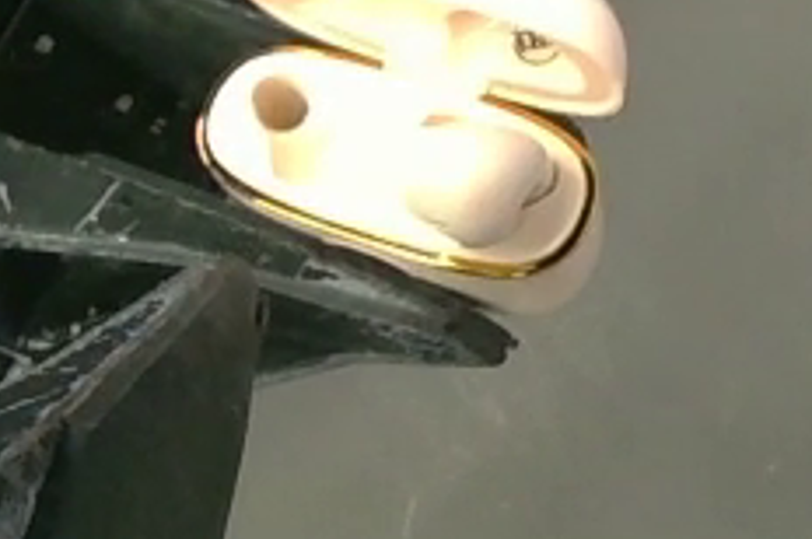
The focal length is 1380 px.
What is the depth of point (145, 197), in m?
0.18
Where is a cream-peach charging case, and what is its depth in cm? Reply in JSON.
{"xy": [446, 26], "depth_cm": 17.6}
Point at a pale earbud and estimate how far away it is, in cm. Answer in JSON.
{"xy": [477, 176], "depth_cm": 16.5}
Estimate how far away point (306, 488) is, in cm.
46.1
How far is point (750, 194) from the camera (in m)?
0.46
